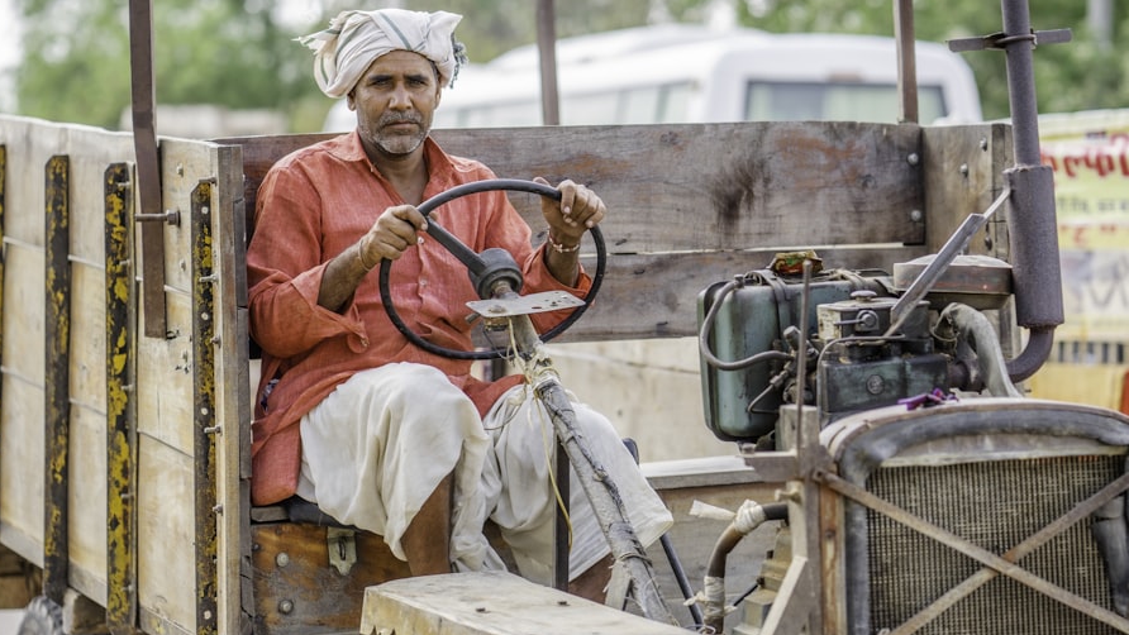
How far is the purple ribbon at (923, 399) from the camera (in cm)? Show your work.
Opposite edges: (901, 405), (953, 392)
True size ≈ 9.5 cm
Size in the image = √((953 − 901)² + (405 − 392)²) = 54 px
Focal length ≈ 1810 px
Distance from the camera = focal length × true size ÷ size in the image = 1810 × 9.5 ÷ 54 = 318.4 cm
